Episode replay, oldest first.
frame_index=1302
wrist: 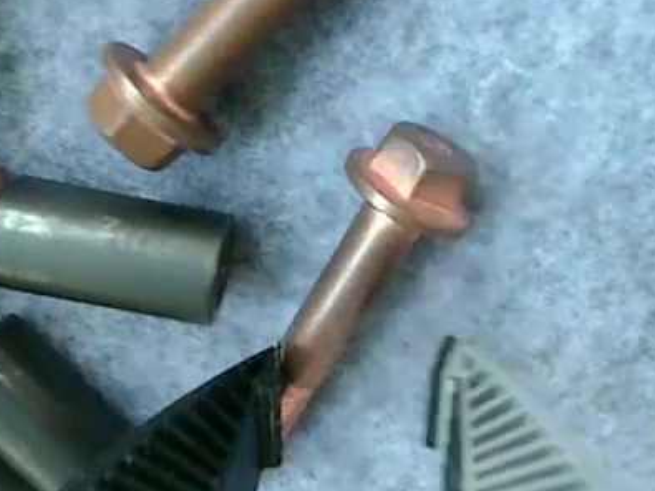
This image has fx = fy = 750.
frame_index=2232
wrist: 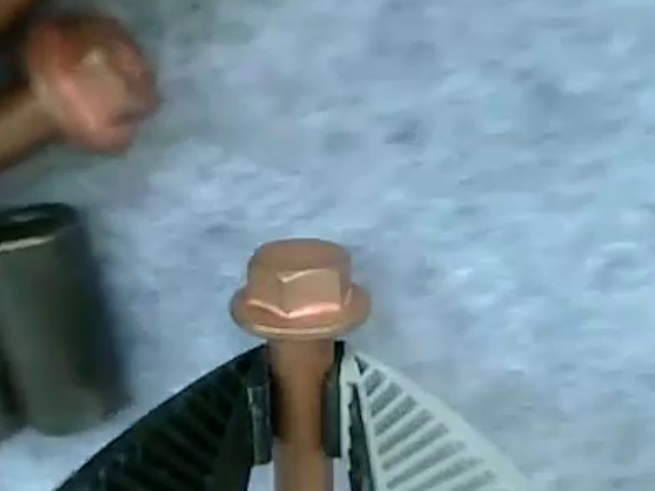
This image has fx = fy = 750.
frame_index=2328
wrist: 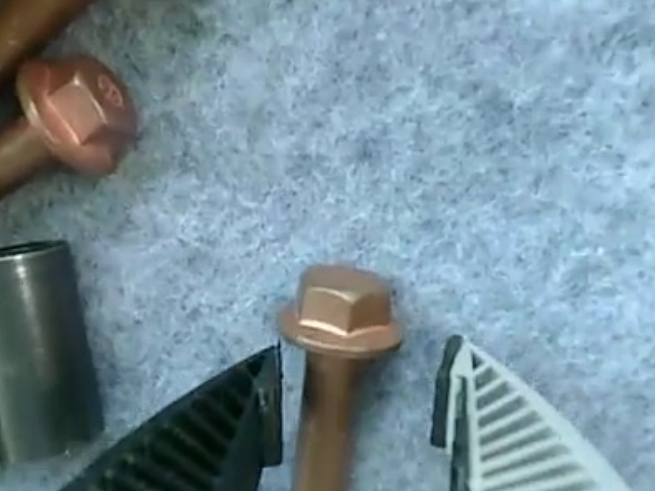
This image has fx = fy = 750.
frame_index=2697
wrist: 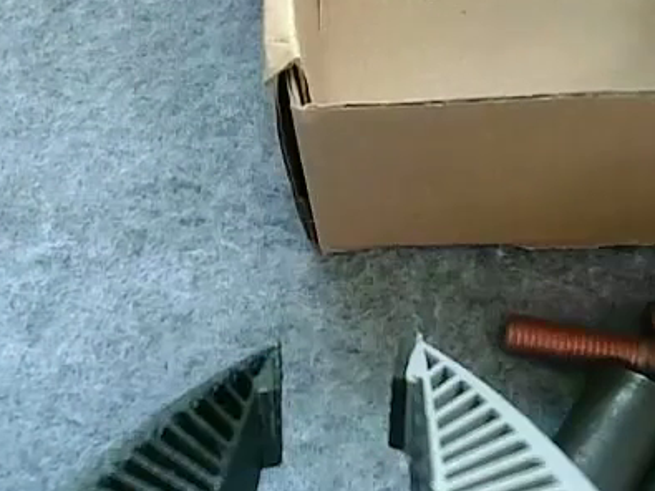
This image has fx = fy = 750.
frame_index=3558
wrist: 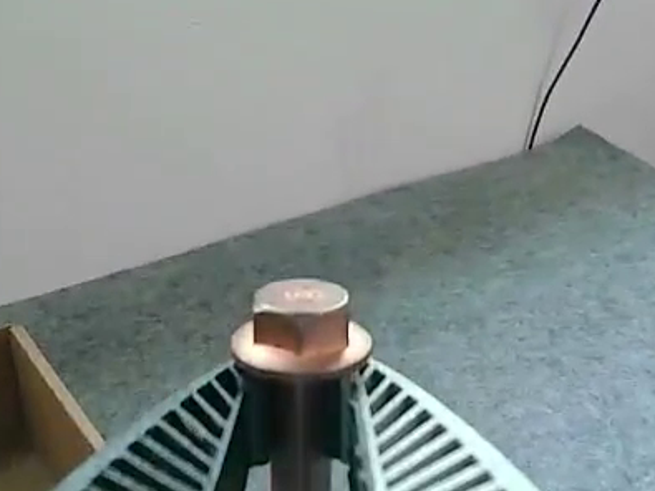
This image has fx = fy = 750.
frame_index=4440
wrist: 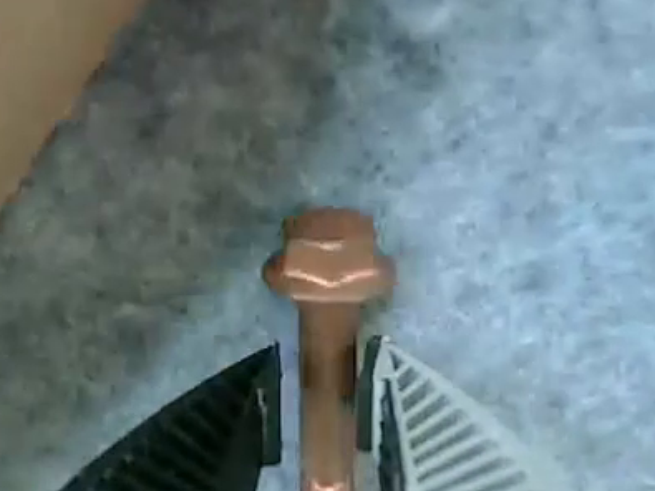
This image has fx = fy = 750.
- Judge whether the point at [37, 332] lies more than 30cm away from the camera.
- no
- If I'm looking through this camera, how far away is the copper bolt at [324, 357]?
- 11.7cm
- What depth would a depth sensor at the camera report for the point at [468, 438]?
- 9.9cm
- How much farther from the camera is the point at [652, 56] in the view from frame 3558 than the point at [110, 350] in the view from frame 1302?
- 60.8cm
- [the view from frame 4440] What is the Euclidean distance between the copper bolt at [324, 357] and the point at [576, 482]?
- 5.3cm
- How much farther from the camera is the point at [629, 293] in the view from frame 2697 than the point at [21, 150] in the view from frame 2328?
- 4.9cm
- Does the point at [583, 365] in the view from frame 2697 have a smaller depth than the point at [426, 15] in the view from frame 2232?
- no
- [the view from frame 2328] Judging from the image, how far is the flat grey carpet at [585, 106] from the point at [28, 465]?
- 11.4cm
